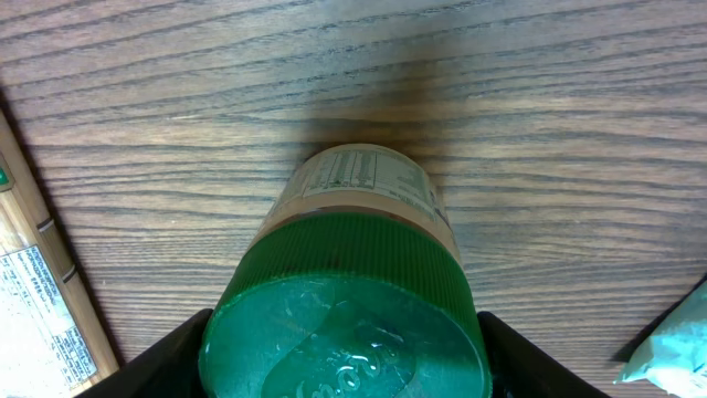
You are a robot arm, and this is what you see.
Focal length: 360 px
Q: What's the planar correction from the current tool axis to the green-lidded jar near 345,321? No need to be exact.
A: Left 0.00 meters; up 0.02 meters.
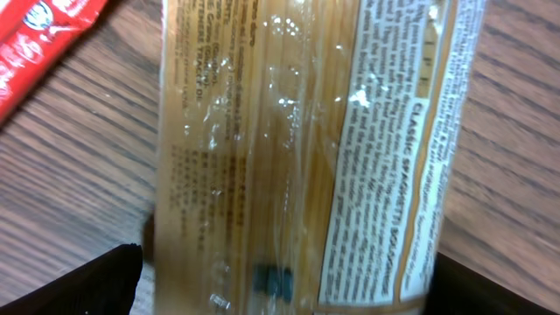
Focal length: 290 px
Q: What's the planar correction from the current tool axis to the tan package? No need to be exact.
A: Right 0.01 meters; up 0.04 meters.
